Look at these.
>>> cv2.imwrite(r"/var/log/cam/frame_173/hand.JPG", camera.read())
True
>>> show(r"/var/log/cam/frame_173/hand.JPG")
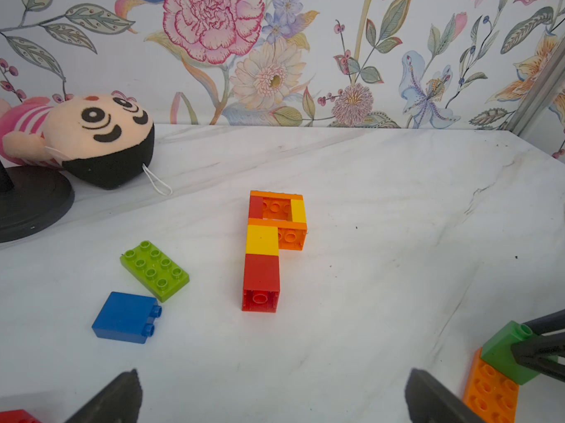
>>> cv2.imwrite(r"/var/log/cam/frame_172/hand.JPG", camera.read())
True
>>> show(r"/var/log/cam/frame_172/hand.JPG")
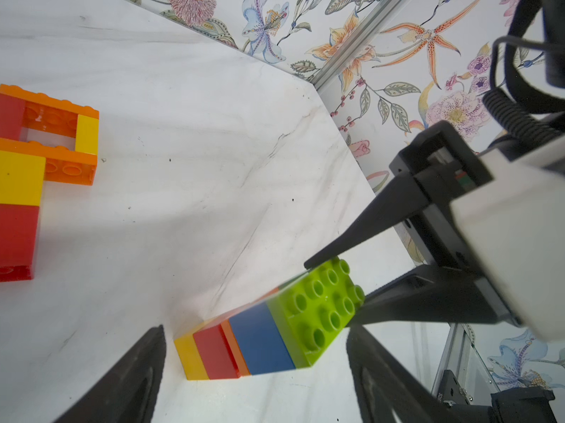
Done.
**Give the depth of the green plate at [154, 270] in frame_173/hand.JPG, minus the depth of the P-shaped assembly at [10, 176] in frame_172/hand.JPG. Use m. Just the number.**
0.099

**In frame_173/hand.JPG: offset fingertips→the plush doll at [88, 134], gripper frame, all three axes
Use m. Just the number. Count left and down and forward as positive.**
(+0.192, -0.041, +0.237)

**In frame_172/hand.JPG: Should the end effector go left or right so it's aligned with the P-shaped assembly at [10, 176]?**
left

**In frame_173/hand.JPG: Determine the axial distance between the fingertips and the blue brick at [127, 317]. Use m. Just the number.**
0.105

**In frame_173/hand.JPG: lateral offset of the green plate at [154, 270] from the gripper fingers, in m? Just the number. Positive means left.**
+0.111

